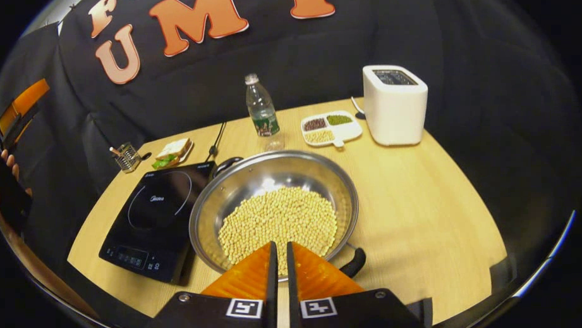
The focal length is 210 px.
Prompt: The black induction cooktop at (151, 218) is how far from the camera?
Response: 289 millimetres

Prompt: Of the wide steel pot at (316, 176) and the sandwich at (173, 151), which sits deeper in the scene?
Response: the sandwich

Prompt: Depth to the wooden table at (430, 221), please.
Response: 244 millimetres

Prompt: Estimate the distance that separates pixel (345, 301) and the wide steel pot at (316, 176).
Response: 265 millimetres

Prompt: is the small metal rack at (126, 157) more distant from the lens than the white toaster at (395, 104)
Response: yep

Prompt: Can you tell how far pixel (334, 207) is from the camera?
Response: 286 millimetres

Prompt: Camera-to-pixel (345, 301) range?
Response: 65 millimetres

